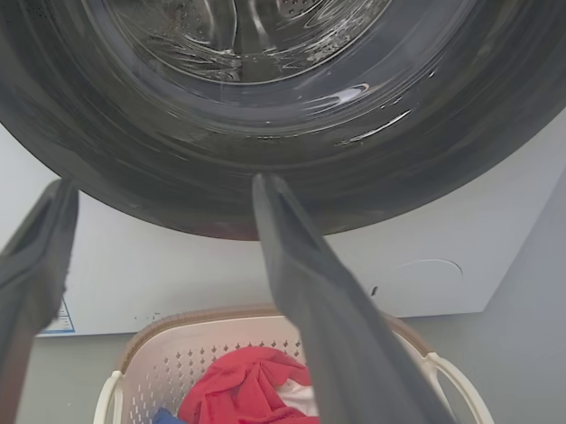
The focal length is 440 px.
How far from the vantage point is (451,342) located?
65.5 centimetres

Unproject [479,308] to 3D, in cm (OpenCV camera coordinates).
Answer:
(25.1, 12.5, 65.7)

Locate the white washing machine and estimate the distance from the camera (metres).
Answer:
(171, 271), 0.495 metres

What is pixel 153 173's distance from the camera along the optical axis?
0.362 metres

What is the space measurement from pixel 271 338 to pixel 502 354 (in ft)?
1.085

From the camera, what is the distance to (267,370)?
1.607ft

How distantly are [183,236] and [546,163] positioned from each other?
37.0 centimetres

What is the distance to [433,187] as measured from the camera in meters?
0.410

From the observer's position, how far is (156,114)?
0.353m

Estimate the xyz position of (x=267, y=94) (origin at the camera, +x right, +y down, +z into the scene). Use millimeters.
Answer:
(-14, -108, 405)

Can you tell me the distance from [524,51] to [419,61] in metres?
0.072

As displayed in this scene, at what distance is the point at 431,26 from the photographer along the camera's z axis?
380 mm

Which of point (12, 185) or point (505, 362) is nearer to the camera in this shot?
point (12, 185)

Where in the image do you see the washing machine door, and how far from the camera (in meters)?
(190, 152), 0.367 meters

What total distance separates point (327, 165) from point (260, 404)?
24.3cm

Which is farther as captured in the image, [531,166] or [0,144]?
[531,166]

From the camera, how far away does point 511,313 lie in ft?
2.298

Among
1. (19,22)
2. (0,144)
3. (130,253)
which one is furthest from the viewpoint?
(130,253)

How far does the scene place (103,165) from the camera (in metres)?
0.345
